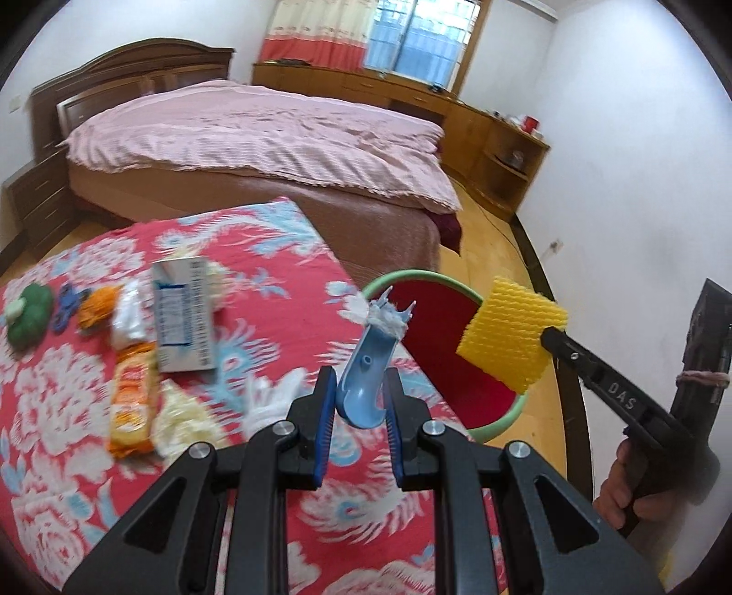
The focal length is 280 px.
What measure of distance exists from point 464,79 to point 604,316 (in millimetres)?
2897

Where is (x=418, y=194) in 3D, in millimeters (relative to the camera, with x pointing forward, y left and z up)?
(677, -143, 278)

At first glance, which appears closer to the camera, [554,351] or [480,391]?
[554,351]

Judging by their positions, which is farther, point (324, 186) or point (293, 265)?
point (324, 186)

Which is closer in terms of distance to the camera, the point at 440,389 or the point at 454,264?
the point at 440,389

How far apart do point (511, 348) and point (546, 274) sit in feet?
5.250

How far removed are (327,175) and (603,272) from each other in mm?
1248

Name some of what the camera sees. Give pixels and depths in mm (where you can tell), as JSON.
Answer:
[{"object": "white-blue box", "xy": [182, 320], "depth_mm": 185}, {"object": "pink bed", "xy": [256, 133], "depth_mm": 828}, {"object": "orange snack packet", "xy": [130, 412]}, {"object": "green toy", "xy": [27, 315]}, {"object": "red floral tablecloth", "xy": [68, 457]}, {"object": "blue spinner", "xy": [63, 306]}]

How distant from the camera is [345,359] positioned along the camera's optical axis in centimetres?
24.8

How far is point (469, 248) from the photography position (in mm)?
1624

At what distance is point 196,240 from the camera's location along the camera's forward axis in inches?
12.24

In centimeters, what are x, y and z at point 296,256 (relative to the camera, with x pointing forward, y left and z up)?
(33.3, 8.0, 5.7)

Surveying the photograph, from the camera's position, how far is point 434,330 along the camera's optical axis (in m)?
0.447

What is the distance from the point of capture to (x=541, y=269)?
1.508 metres

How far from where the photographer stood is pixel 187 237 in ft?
1.026

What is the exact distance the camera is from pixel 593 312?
956mm

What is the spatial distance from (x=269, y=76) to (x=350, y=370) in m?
3.568

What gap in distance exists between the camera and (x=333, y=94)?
2.382 m
